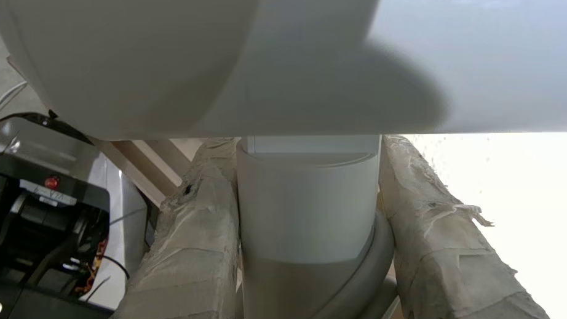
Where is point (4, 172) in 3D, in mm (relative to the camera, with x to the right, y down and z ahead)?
(-612, 28, 860)

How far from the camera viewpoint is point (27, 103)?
1.042m

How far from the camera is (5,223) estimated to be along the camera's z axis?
36.17 inches

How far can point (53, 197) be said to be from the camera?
34.96 inches

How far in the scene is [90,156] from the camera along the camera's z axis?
0.875 metres

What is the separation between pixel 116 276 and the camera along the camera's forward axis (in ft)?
3.189

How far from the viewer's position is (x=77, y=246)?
3.171 ft

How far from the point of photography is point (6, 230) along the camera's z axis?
36.35 inches

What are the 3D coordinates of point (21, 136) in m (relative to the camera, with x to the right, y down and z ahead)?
(-0.561, -0.049, 0.842)

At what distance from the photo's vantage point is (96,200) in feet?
2.964

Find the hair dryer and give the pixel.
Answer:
(307, 214)
